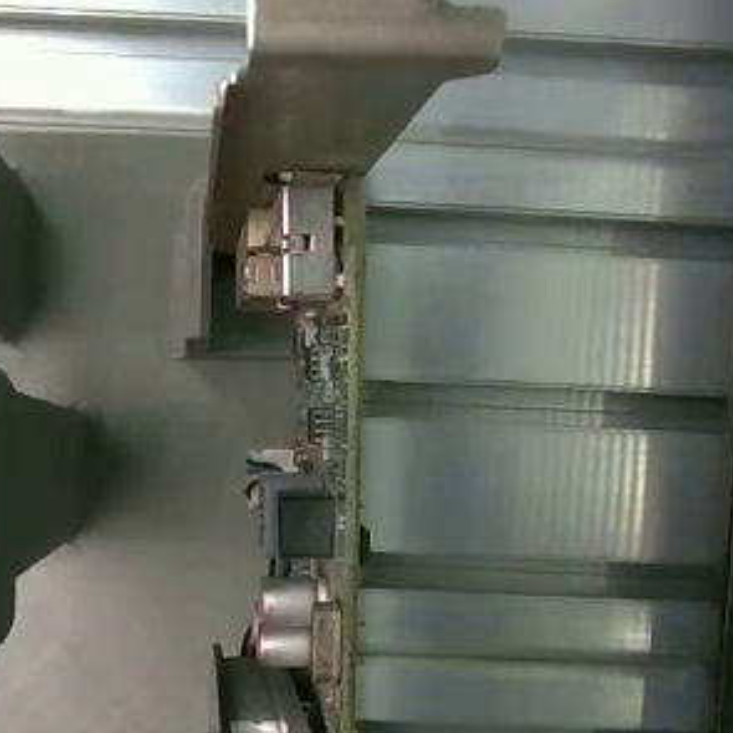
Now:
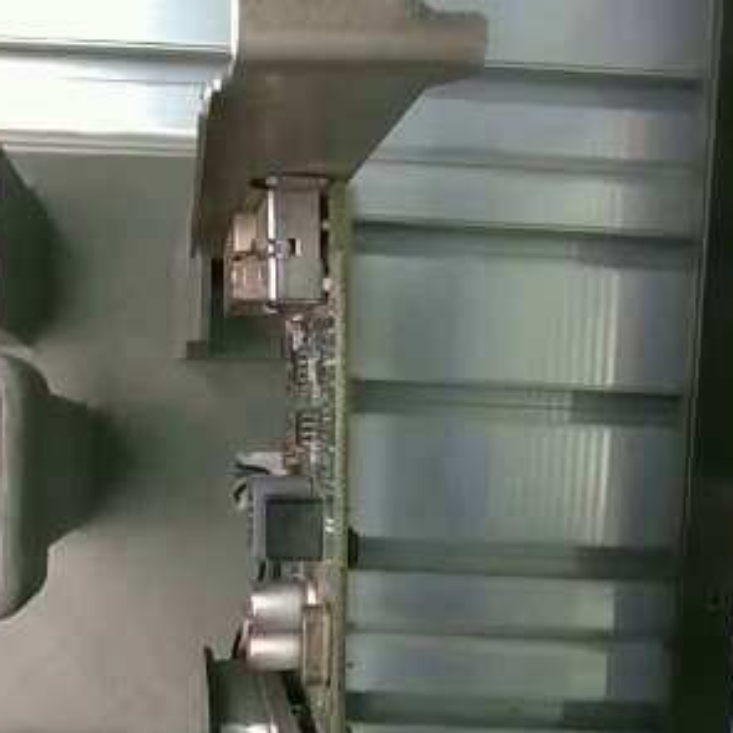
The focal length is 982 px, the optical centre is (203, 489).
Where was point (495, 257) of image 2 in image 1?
[522, 246]
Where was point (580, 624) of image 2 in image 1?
[613, 647]
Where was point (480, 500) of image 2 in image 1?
[505, 512]
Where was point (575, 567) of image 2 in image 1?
[608, 584]
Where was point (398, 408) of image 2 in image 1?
[415, 411]
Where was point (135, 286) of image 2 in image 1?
[129, 279]
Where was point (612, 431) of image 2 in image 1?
[649, 436]
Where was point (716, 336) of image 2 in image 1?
out of view
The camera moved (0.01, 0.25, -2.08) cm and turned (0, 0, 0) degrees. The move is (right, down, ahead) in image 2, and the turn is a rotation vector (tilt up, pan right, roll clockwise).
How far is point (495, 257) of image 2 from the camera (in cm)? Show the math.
Same point in image 1: (522, 246)
Lens distortion: small
Corrected for the turn = (522, 246) rotated by (0, 0, 0) degrees = (522, 246)
Parallax in x = 522 - 495 = 27 px
Pixels from centre = 522 - 203 = 319 px
Depth = (focal length · move right - pixels from centre · move ahead) / parallax = (982 · 0.01 - 319 · (-2.08)) / 27 = (9.82 - (-663.52)) / 27 = 673.34 / 27 = 24.9 cm
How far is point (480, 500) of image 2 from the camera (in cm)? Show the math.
Same point in image 1: (505, 512)
Lens distortion: small
Corrected for the turn = (505, 512) rotated by (0, 0, 0) degrees = (505, 512)
Parallax in x = 505 - 480 = 25 px
Pixels from centre = 505 - 203 = 302 px
Depth = (focal length · move right - pixels from centre · move ahead) / parallax = (982 · 0.01 - 302 · (-2.08)) / 25 = (9.82 - (-628.16)) / 25 = 637.98 / 25 = 25.5 cm
